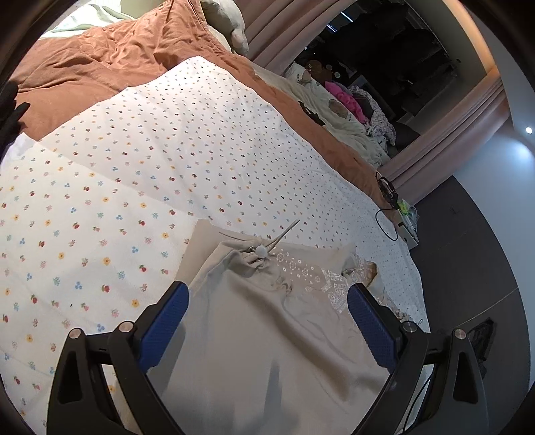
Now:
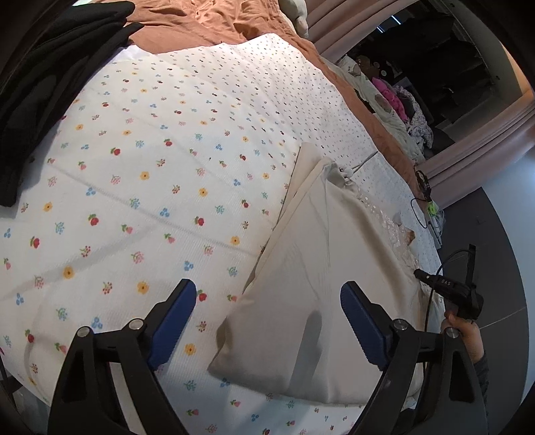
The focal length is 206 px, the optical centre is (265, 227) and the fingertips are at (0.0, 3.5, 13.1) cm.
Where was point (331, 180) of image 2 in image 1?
[235, 270]
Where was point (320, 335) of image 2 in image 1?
out of view
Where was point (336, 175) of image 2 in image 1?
[239, 264]
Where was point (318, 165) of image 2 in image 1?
[212, 257]
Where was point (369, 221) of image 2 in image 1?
[286, 318]
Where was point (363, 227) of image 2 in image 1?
[279, 324]
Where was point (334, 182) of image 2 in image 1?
[239, 271]
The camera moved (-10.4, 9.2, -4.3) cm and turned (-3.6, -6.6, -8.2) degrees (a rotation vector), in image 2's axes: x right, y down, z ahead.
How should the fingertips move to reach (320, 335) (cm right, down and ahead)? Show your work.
In image 1: out of view, so can't triangulate
Depth by eye: about 13.6 cm
Right of the camera: about 4.2 cm
Down from the camera: about 8.2 cm
From the fingertips = (right, down, depth) - fingertips = (4.2, 8.2, 13.6) - (0.0, 3.5, 13.1) = (4.2, 4.7, 0.5) cm
Would closing now pinch that exact spot? no
